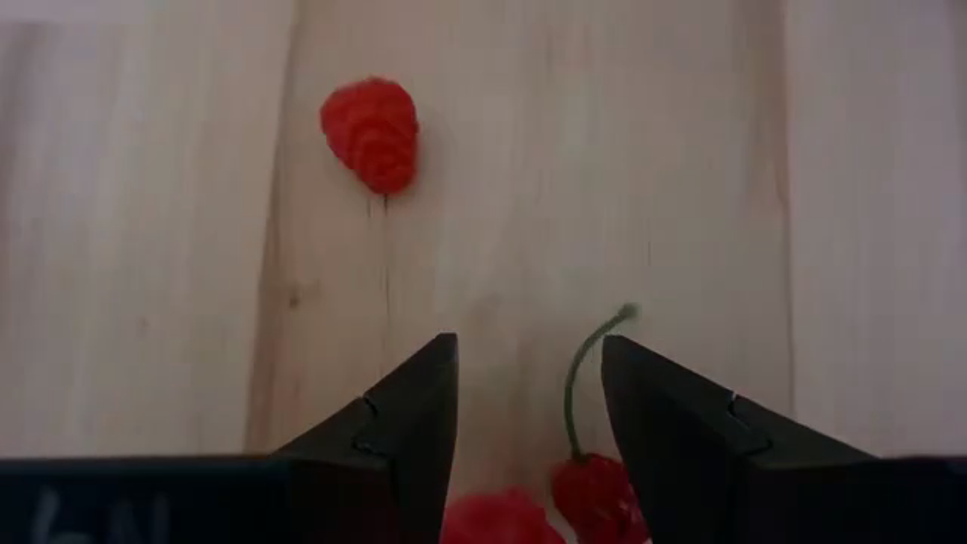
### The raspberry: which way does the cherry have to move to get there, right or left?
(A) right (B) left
B

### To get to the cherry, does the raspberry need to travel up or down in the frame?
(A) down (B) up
A

